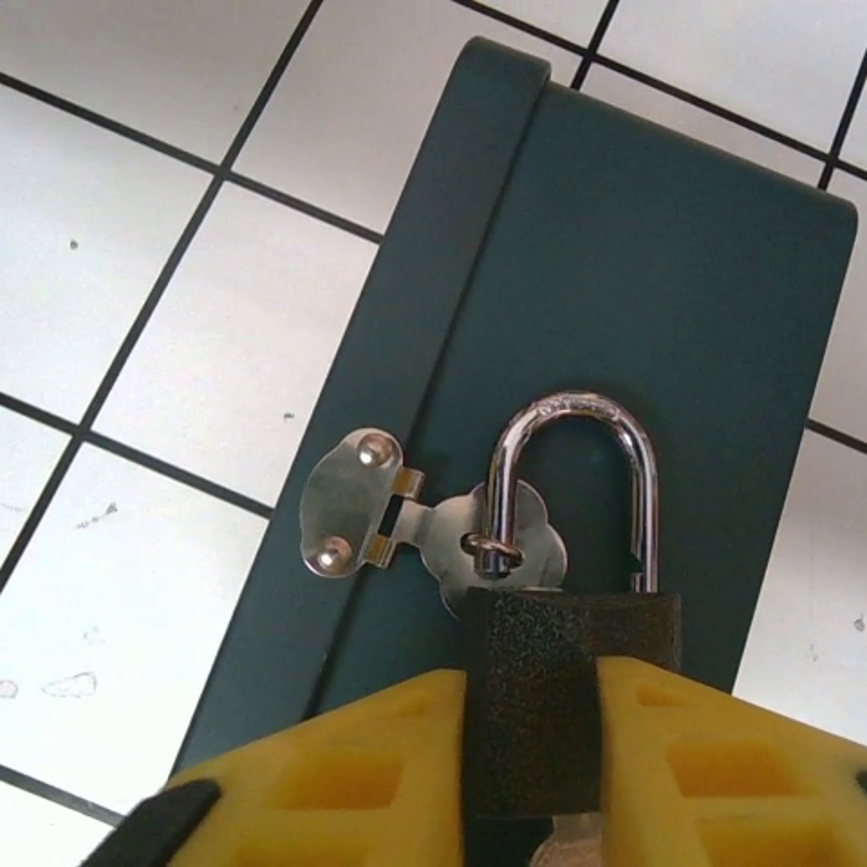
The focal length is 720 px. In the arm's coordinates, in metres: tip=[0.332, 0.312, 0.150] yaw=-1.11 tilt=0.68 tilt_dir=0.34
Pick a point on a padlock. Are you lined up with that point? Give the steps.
Padlock: at (569, 678)
Where the gripper would land, going straight down: (530, 704)
Offset right in the picture ~ 0.005 m
Offset up in the picture ~ 0.004 m
Picture right, in the arm's axes = (cos(yaw), sin(yaw)) = (cos(-1.11), sin(-1.11)) = (0.445, -0.896)
Picture up, in the arm's axes = (-sin(yaw), cos(yaw)) = (0.896, 0.445)
Move = offset right * picture right + offset up * picture up = 0.005 * (0.445, -0.896) + 0.004 * (0.896, 0.445) = (0.006, -0.003) m
Goal = tip + move = (0.332, 0.312) + (0.006, -0.003) = (0.338, 0.309) m
Length of the move = sqrt(0.006**2 + (-0.003)**2) = 0.007 m
Lined up (within 0.02 m)? 0.007 < 0.02, so yes
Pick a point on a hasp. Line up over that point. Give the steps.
Hasp: at (412, 524)
Where the gripper would land, going straight down: (530, 704)
Offset right in the picture ~ -0.016 m
Offset up in the picture ~ 0.025 m
Picture right, in the arm's axes = (cos(yaw), sin(yaw)) = (cos(-1.11), sin(-1.11)) = (0.445, -0.896)
Picture up, in the arm's axes = (-sin(yaw), cos(yaw)) = (0.896, 0.445)
Move = offset right * picture right + offset up * picture up = -0.016 * (0.445, -0.896) + 0.025 * (0.896, 0.445) = (0.015, 0.025) m
Goal = tip + move = (0.332, 0.312) + (0.015, 0.025) = (0.347, 0.337) m
Length of the move = sqrt(0.015**2 + 0.025**2) = 0.029 m
Already lined up (within 0.02 m)? 0.029 >= 0.02, so no
